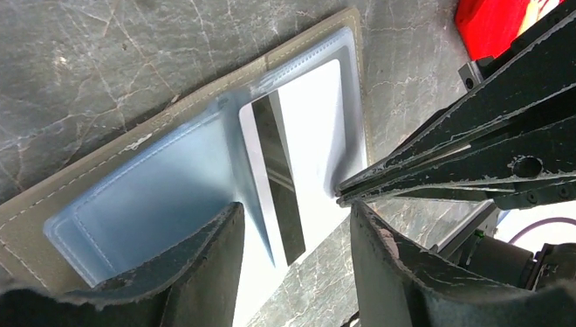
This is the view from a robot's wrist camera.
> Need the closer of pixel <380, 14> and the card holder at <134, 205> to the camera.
card holder at <134, 205>
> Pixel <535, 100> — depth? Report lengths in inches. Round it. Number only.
5
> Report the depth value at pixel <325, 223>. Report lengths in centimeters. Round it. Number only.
20
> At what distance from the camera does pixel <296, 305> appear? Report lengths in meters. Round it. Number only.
0.21
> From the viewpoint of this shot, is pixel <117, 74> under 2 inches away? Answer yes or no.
No.
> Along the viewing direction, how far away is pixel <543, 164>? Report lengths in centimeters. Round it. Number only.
13
